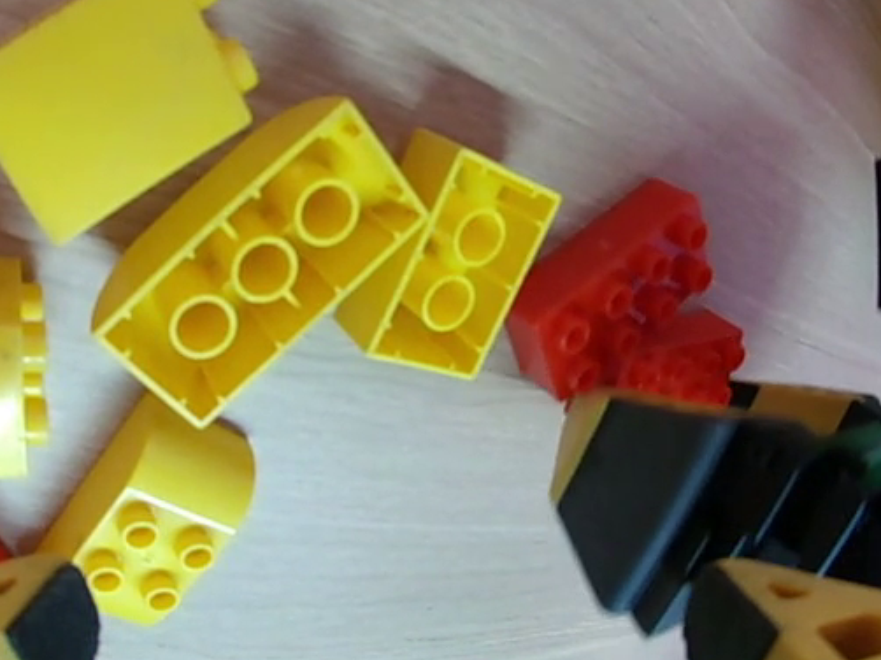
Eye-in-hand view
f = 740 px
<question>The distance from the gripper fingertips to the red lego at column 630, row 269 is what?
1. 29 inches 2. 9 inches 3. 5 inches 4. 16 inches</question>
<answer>3</answer>
